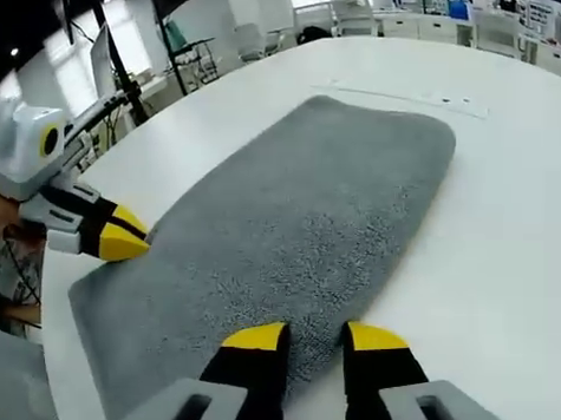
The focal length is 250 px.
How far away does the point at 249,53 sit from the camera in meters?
2.912

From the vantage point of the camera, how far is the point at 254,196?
0.193 metres

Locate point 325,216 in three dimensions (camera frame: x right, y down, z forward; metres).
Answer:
(0.029, 0.004, 0.159)

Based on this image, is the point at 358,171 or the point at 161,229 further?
the point at 161,229

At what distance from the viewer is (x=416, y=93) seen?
0.298m

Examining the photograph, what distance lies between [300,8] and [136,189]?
300.8 cm

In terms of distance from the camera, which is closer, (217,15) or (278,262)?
(278,262)

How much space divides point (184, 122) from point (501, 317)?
21.82 inches

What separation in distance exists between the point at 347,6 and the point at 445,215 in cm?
294.7

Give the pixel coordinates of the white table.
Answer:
(532, 234)

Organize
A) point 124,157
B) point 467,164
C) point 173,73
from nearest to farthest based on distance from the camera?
point 467,164 → point 124,157 → point 173,73

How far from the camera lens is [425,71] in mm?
367

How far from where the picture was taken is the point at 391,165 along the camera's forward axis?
0.575 feet

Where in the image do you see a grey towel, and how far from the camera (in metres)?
(295, 211), 0.169 metres

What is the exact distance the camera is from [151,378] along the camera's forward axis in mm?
110

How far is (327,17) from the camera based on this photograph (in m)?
2.124

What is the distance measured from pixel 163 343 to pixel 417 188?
0.642 feet

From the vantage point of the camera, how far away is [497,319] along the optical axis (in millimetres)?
89

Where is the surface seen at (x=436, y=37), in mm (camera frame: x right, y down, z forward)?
(1395, -1654, 1580)
